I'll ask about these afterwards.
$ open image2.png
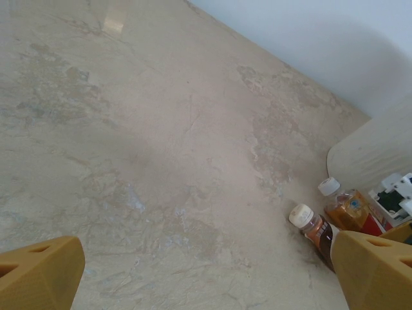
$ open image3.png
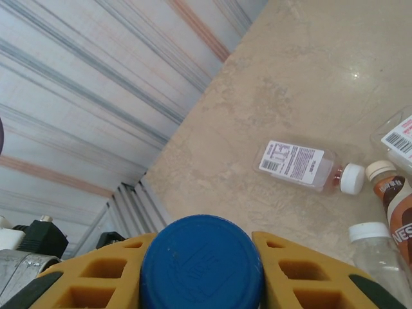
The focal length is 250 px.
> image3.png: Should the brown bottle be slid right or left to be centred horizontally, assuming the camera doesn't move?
left
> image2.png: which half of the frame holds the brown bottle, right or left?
right
